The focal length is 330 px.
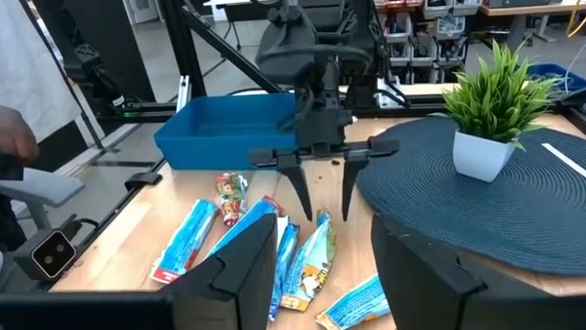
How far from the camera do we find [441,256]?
0.239 ft

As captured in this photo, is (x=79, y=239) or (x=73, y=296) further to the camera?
(x=79, y=239)

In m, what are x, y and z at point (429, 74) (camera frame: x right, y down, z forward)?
(0.919, -0.607, 2.189)

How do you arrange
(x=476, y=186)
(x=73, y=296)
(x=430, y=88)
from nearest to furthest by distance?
1. (x=73, y=296)
2. (x=476, y=186)
3. (x=430, y=88)

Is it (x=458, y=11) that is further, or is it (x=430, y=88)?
(x=458, y=11)

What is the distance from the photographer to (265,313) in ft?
0.281

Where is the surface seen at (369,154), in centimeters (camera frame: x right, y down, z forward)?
(8.8, -1.1, 37.5)

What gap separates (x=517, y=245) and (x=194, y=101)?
23.47 inches

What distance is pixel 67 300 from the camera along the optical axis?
0.035 meters

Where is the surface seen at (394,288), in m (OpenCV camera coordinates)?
(0.028, 0.034, 0.088)

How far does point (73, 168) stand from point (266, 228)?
2.862 metres

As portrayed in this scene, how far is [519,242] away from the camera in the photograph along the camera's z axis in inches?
13.88

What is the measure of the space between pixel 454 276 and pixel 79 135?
301.1cm

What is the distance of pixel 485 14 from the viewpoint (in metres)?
2.027

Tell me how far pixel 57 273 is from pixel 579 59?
378.2cm

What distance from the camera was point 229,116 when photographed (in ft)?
2.249

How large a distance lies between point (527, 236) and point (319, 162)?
30.1 centimetres

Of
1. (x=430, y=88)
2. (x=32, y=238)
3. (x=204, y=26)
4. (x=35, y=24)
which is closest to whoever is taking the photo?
(x=32, y=238)

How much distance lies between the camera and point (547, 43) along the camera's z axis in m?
3.195

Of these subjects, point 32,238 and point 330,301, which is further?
point 32,238

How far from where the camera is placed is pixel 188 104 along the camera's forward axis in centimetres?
66.3

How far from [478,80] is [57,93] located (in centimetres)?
275.9

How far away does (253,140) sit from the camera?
1.681 ft
